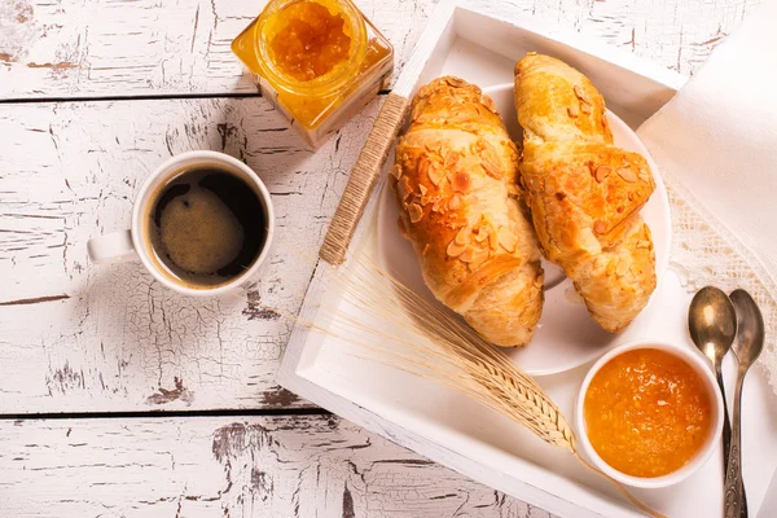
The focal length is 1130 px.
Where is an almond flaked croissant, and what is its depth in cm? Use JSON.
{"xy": [583, 189], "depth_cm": 56.9}
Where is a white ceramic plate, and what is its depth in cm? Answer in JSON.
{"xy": [562, 302], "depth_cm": 63.0}
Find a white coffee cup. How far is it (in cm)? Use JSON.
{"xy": [141, 228], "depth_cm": 61.8}
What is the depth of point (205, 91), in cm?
68.2
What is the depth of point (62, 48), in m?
0.690
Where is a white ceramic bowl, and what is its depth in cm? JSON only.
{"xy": [699, 455], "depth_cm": 60.4}
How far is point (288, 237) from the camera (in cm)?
66.9
